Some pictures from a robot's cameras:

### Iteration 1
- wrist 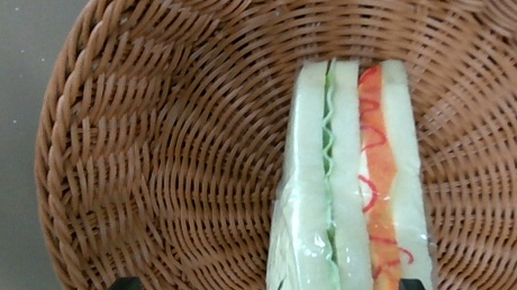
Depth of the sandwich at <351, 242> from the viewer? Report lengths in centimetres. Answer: around 15.5 centimeters
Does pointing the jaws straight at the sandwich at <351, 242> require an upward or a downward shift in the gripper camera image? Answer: up
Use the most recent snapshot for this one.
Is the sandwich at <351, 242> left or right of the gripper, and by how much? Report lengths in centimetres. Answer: right 2.8 centimeters

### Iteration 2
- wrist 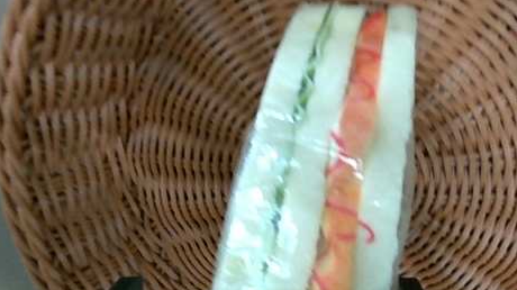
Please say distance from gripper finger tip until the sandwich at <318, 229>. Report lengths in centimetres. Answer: around 5.4 centimeters
